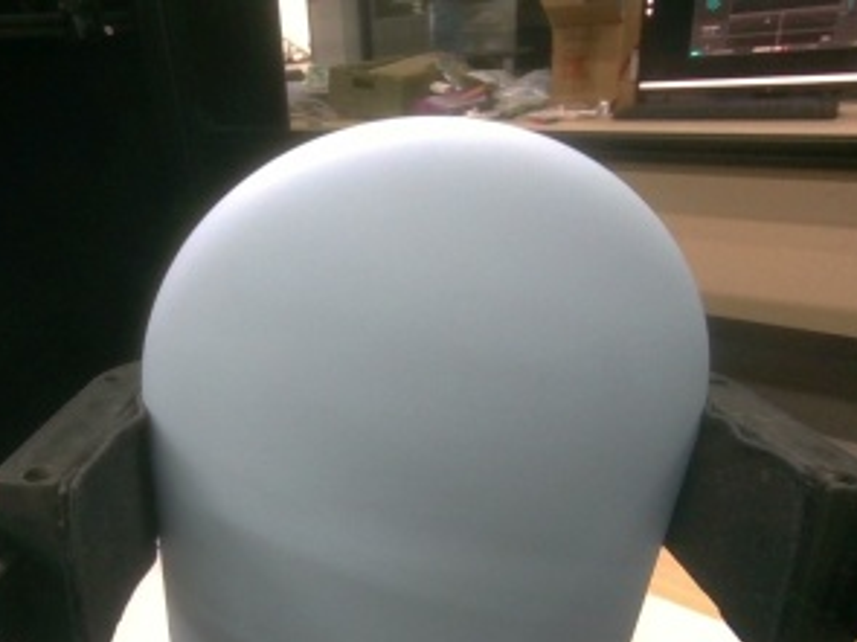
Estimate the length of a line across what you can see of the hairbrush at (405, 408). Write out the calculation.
Actual size ≈ 7.2 cm
Edge pixels: (149, 408), (701, 408)
Size in pixels = 701 - 149 = 552 px
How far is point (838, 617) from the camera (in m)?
0.07
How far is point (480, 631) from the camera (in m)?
0.08
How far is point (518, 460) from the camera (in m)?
0.07
